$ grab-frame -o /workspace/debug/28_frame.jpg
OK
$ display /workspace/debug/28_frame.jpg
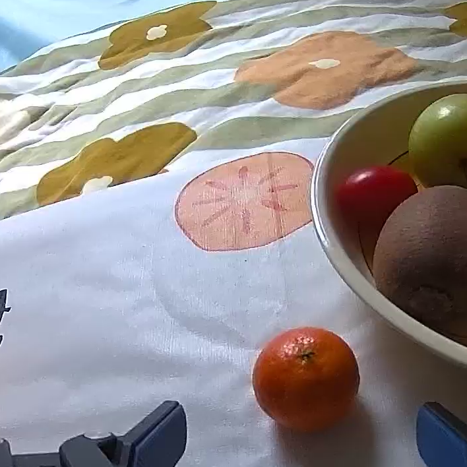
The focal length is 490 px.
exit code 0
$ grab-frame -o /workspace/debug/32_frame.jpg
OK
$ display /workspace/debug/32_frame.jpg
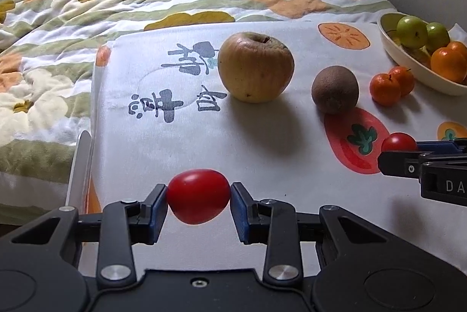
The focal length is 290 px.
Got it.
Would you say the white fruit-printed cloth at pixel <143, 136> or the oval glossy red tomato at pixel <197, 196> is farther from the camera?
the white fruit-printed cloth
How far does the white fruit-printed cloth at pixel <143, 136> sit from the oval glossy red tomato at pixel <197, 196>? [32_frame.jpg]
14 centimeters
